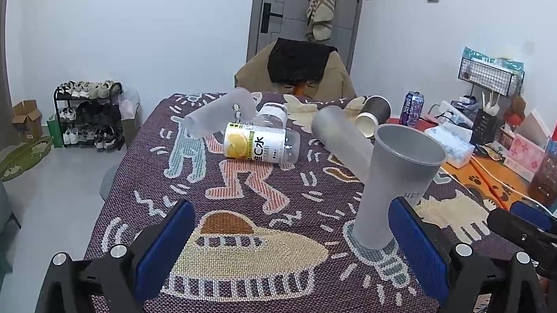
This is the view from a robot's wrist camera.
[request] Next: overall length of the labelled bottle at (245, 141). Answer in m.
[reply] 0.131 m
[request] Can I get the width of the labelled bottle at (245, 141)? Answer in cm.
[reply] 6.0 cm
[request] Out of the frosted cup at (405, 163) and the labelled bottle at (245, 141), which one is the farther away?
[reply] The labelled bottle
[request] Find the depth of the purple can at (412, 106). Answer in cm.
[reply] 69.6 cm
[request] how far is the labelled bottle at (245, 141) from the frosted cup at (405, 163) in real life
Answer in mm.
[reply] 273 mm
